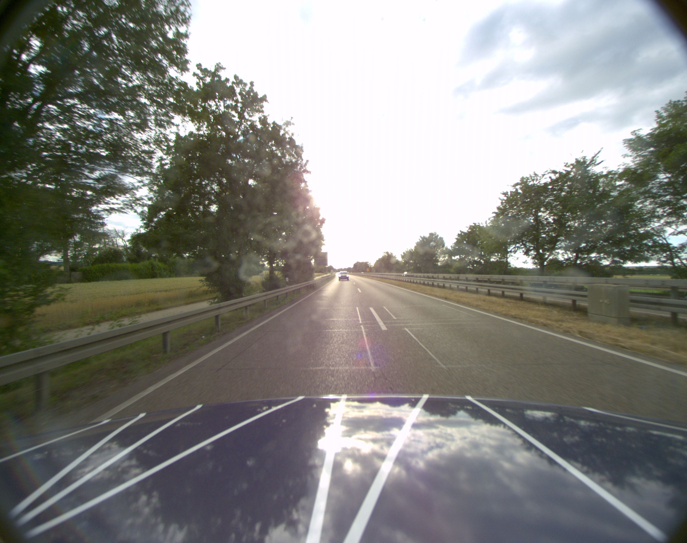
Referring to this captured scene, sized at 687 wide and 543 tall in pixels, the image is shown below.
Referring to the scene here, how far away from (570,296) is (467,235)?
37.4 metres

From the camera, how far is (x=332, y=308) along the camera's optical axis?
431 inches

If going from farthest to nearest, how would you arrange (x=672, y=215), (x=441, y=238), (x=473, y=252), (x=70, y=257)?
(x=441, y=238) > (x=473, y=252) > (x=672, y=215) > (x=70, y=257)

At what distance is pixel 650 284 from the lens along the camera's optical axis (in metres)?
6.40

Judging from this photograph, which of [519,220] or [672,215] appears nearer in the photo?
[672,215]

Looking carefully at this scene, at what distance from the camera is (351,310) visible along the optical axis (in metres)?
10.3

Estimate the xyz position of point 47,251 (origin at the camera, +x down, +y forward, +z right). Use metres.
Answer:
(-0.52, 5.56, -6.84)

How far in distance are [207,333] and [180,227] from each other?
628 centimetres

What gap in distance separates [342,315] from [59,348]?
23.7ft

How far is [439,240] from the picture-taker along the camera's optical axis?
57.4 m

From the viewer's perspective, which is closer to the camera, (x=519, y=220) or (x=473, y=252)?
(x=519, y=220)

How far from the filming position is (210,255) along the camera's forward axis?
36.5 ft

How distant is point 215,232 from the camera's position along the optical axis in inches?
425

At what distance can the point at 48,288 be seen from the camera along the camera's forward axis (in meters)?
5.50

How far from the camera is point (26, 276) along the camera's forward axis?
16.8 ft

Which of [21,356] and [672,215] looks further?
[672,215]

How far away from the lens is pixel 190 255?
33.1 ft

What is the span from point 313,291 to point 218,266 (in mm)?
10049

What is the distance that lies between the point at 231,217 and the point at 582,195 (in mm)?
28627

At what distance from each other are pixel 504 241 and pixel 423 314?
69.2 feet

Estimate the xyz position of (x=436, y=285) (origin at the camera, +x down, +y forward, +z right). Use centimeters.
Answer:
(114, 2507, 948)

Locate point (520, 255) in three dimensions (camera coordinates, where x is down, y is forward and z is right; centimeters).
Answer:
(-234, 3085, 2244)

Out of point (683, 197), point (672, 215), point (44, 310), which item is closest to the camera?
point (44, 310)
